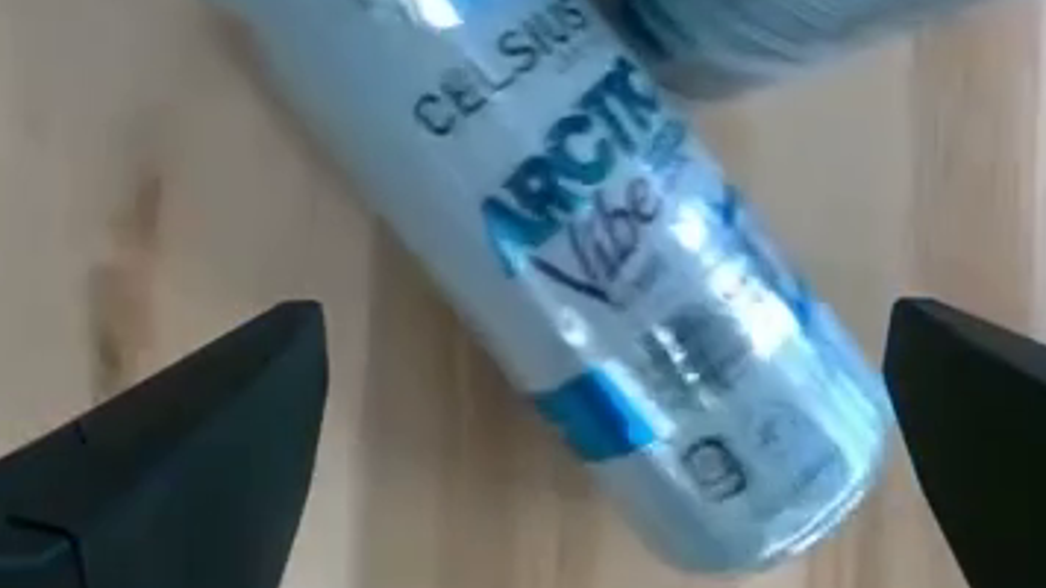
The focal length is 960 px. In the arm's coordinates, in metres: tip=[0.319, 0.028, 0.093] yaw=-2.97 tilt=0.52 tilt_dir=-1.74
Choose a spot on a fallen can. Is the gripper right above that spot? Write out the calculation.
Fallen can: pixel (542, 280)
Where the gripper would land: (529, 324)
Offset right in the image ~ 0.001 m
Offset up in the image ~ 0.007 m
Image right, in the arm's axes = (cos(yaw), sin(yaw)) = (cos(-2.97), sin(-2.97)) = (-0.985, -0.171)
Image up, in the arm's axes = (-sin(yaw), cos(yaw)) = (0.171, -0.985)
Move = offset right * image right + offset up * image up = 0.001 * (-0.985, -0.171) + 0.007 * (0.171, -0.985) = (0.000, -0.007) m
Goal = tip + move = (0.319, 0.028) + (0.000, -0.007) = (0.319, 0.021) m
Length of the move = sqrt(0.000**2 + (-0.007)**2) = 0.007 m
Lined up (within 0.02 m)? 0.007 < 0.02, so yes
